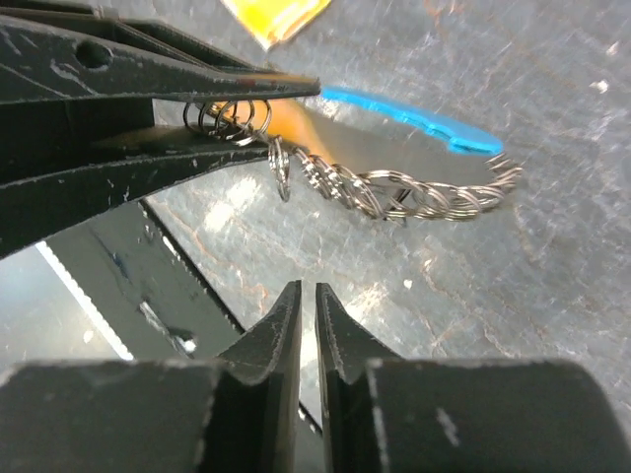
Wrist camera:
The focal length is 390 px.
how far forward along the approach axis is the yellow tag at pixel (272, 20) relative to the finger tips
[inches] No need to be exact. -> 10 inches
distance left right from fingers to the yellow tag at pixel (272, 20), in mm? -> 30 millimeters left
